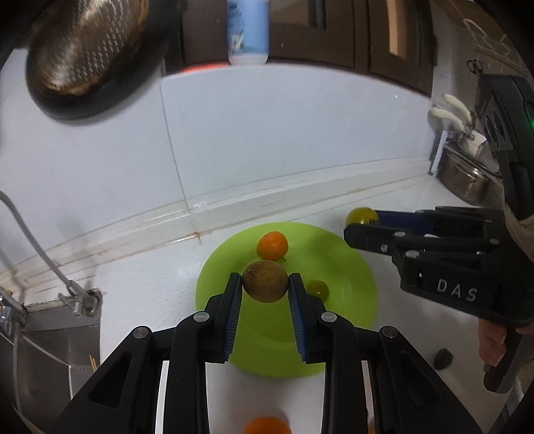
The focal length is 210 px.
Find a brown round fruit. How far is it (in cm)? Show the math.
Pixel: (266, 280)
Opposite edges: (242, 281), (288, 281)
Size in pixels = 288 - 242 = 46 px
True size ≈ 2.5 cm
Distance = focal length · true size / size in pixels = 210 · 2.5 / 46 = 11.4 cm
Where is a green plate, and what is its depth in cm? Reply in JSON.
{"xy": [264, 347], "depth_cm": 18.4}
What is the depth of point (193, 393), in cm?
3.8
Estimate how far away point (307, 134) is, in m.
0.304
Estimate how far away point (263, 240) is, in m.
0.263
